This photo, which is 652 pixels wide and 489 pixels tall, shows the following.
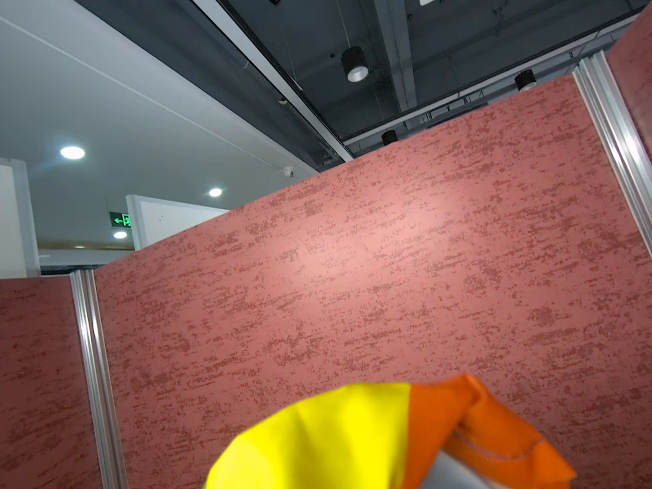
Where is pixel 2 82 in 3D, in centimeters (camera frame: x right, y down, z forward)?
(-159.4, -75.7, 163.4)

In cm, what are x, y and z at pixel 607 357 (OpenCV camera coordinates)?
(46.9, 17.5, 48.2)

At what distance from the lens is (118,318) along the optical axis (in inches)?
32.86

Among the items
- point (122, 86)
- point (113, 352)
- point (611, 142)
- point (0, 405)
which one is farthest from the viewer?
point (122, 86)

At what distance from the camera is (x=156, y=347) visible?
787 millimetres

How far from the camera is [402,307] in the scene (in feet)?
1.927

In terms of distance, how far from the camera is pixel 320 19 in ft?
8.909

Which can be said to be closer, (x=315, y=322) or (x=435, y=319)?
(x=435, y=319)

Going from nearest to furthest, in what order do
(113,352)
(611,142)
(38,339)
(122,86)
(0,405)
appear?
1. (611,142)
2. (0,405)
3. (38,339)
4. (113,352)
5. (122,86)

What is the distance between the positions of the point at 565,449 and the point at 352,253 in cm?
47.7

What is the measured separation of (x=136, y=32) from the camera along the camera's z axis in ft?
5.565

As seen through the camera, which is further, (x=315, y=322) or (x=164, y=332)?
(x=164, y=332)

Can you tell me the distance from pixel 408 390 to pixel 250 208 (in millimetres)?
655

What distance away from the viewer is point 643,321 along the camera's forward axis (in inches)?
18.41

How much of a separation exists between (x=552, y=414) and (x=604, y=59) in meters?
0.567

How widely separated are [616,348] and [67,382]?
3.714 feet

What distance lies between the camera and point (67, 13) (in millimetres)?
1414

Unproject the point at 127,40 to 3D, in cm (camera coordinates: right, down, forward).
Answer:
(-99.6, -96.9, 160.6)

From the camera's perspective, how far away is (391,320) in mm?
593

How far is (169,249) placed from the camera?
777 millimetres

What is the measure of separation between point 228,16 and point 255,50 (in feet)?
0.749

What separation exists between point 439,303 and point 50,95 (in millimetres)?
2280
